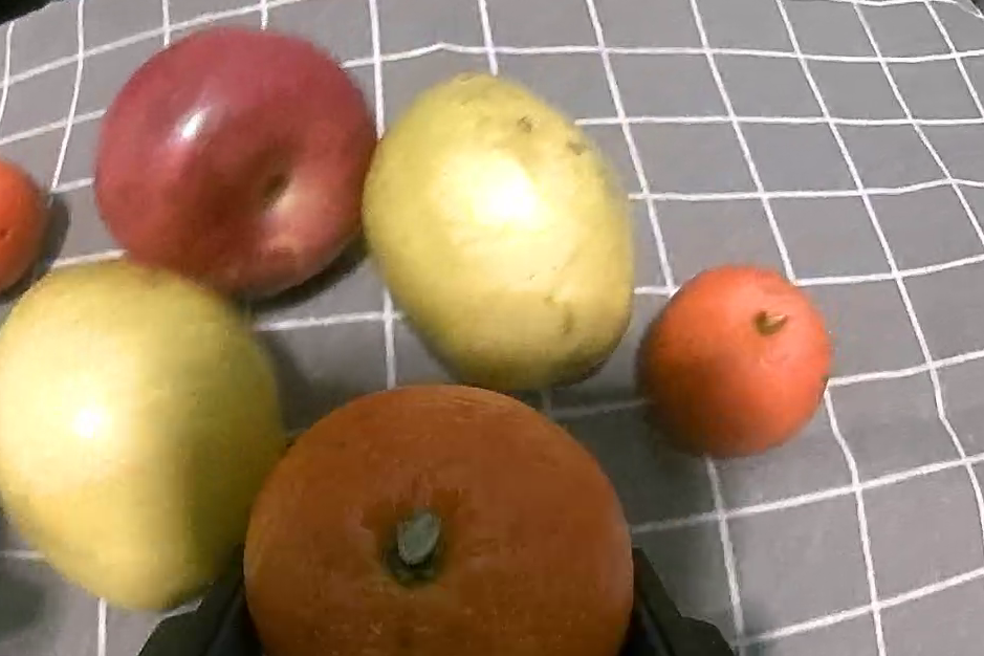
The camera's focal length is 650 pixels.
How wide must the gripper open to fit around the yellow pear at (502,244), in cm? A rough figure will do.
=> Just about 6cm.
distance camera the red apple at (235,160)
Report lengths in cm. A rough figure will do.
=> About 13cm.
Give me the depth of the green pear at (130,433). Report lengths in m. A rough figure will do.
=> Estimated at 0.11m.
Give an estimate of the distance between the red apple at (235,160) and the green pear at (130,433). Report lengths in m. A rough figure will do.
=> 0.06m or so.
